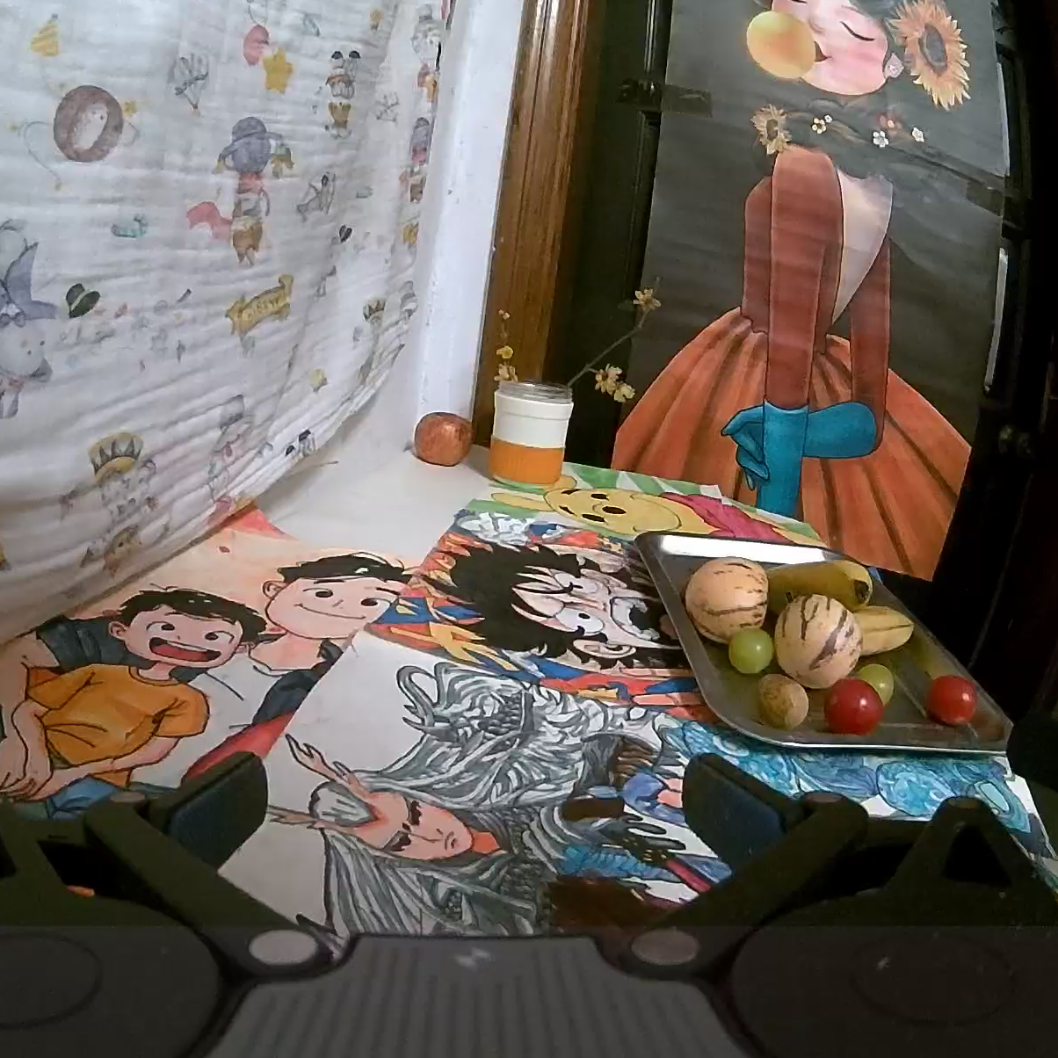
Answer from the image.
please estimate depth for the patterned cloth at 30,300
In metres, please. 0.186 metres.
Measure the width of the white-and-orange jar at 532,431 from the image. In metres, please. 0.078 metres.
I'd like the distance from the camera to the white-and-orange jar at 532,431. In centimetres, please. 65.5 centimetres.
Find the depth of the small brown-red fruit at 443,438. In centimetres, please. 70.4 centimetres.
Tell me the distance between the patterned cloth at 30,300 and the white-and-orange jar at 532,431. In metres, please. 0.526 metres.
